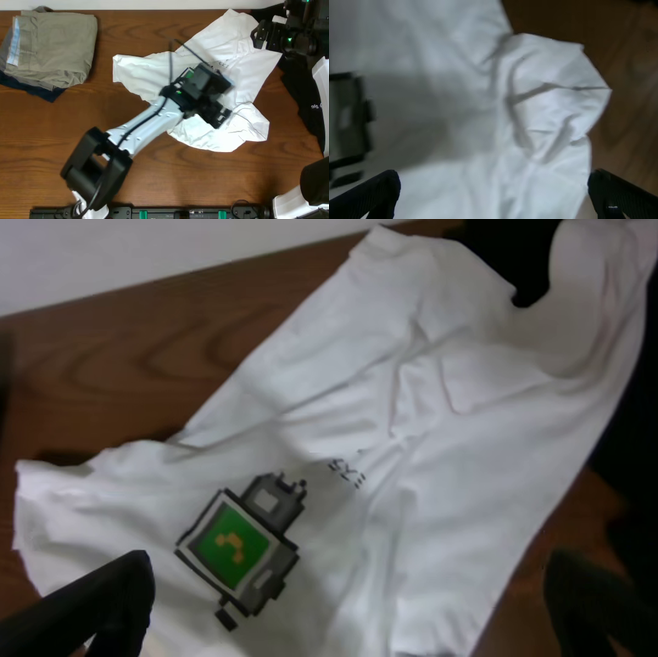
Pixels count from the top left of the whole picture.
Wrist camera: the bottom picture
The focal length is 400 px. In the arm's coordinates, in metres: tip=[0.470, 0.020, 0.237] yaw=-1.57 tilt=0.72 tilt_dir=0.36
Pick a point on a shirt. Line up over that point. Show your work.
Shirt: at (470, 426)
Where the gripper would land: (434, 546)
Error right in the image ≈ 0.034 m
Error up in the image ≈ 0.097 m
Image right, in the arm's axes = (cos(yaw), sin(yaw)) = (cos(-1.57), sin(-1.57)) = (0.001, -1.000)
Image up, in the arm's axes = (-sin(yaw), cos(yaw)) = (1.000, 0.001)
Move = error right * image right + error up * image up = 0.034 * (0.001, -1.000) + 0.097 * (1.000, 0.001) = (0.097, -0.034) m
Target = tip + move = (0.470, 0.020) + (0.097, -0.034) = (0.567, -0.014) m
Distance to move = sqrt(0.097^2 + (-0.034)^2) = 0.103 m
Lined up already (within 0.02 m)? 0.103 >= 0.02, so no
